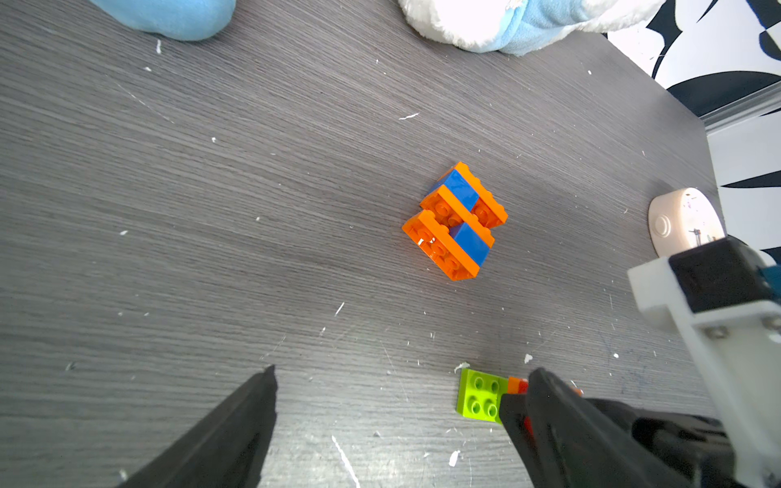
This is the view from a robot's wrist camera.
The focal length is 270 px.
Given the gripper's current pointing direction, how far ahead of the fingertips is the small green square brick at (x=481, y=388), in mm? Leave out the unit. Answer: 79
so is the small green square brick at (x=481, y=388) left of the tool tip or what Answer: No
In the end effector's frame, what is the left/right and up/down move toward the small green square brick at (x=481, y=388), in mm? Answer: 68 to the right, 109 down
